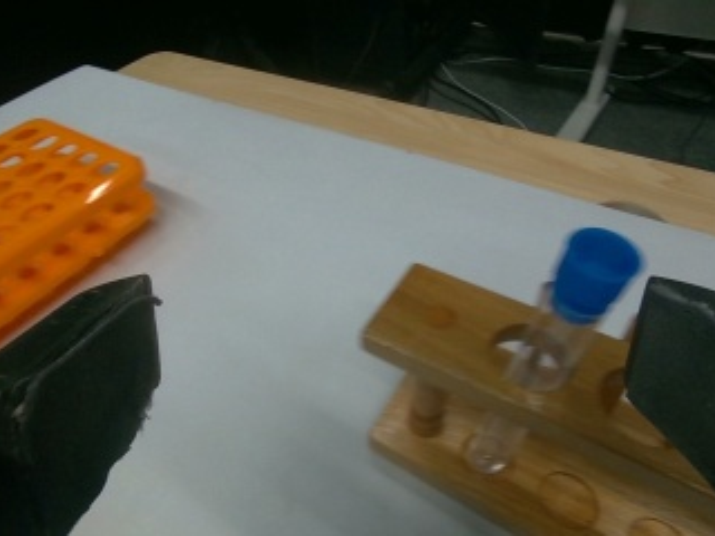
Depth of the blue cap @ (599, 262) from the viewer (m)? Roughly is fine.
0.10 meters.
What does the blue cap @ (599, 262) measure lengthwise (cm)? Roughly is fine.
2 centimeters.
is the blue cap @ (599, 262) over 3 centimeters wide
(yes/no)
No.
